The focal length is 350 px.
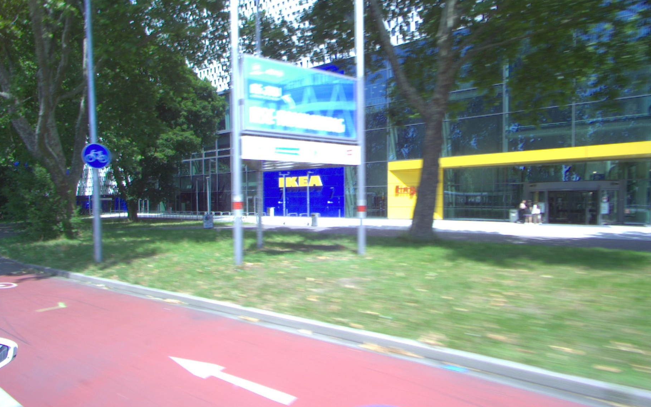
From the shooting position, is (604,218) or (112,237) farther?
(604,218)

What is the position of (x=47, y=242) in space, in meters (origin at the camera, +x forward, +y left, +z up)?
(12.03, 9.54, -1.30)

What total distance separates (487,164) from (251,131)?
973 inches

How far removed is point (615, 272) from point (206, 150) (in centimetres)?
3922

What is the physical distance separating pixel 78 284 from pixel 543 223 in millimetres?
27816

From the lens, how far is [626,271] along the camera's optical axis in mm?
6841

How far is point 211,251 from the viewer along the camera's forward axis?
31.6 ft

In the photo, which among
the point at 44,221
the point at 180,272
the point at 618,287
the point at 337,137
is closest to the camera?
the point at 618,287

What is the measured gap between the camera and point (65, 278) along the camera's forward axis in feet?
25.1

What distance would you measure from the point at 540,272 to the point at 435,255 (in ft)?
8.51

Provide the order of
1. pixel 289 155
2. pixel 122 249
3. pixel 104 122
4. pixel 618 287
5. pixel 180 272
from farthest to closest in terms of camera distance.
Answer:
1. pixel 104 122
2. pixel 122 249
3. pixel 289 155
4. pixel 180 272
5. pixel 618 287

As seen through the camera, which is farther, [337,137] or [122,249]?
[122,249]

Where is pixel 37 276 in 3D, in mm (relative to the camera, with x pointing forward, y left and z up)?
(7896, 6485, -1577)

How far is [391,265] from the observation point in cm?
734

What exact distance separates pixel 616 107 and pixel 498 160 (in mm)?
17776

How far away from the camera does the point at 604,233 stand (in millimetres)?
19567

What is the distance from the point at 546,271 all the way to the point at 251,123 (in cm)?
654

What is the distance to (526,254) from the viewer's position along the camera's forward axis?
8981 millimetres

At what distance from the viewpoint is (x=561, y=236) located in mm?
18677

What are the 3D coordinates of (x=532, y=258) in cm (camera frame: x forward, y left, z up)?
(835, -495, -127)

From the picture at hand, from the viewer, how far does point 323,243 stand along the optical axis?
39.3 ft

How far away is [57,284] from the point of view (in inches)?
278
